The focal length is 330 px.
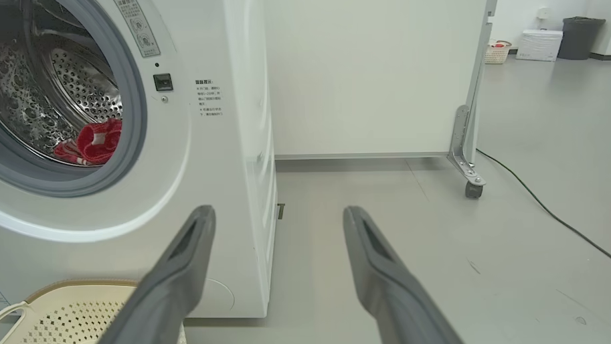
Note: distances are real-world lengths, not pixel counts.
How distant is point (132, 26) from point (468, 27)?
84.5 centimetres

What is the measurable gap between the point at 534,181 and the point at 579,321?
535mm

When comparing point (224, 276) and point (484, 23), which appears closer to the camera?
point (224, 276)

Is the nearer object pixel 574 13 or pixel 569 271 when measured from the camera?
pixel 569 271

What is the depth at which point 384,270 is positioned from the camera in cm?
8.6

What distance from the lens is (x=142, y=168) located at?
1.387 feet

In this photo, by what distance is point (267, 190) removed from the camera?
64.2cm

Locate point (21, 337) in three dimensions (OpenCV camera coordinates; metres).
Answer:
(-0.422, 0.244, 0.406)

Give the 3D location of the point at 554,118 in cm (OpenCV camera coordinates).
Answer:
(103.4, -21.7, 150.2)

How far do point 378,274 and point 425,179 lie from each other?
3.385ft

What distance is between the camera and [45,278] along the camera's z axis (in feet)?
1.57

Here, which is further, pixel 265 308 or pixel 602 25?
pixel 602 25

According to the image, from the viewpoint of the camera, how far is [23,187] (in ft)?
1.38

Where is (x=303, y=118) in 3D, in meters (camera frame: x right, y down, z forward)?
(-0.011, -0.155, 0.994)

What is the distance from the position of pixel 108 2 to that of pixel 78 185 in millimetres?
244

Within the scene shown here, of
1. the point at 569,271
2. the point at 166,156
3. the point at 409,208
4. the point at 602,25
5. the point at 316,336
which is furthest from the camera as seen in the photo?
the point at 602,25

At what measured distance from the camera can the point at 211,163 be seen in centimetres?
40.9

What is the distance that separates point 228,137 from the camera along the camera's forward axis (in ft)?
1.30

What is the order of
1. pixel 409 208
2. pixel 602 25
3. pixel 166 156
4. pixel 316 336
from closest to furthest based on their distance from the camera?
pixel 166 156 → pixel 316 336 → pixel 409 208 → pixel 602 25

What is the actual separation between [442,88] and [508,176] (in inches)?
13.75

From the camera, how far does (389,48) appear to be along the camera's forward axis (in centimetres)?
92.5

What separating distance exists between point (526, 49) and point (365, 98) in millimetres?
2446

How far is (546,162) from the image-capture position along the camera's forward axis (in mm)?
1125
